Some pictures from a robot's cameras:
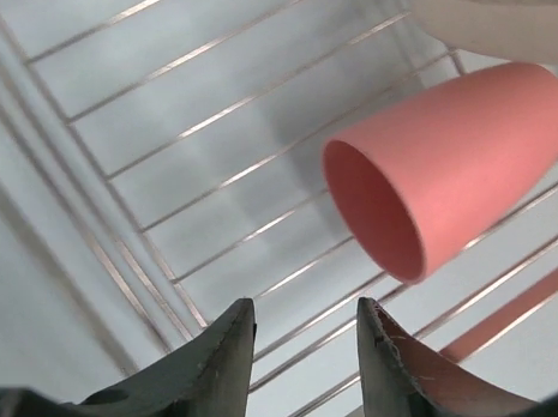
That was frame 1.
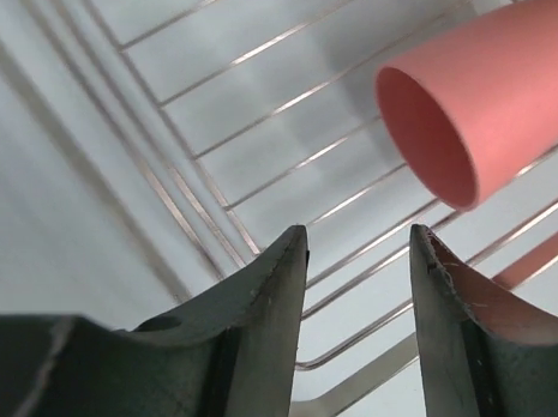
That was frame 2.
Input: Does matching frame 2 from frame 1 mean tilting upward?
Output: no
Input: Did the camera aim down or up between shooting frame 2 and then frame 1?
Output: up
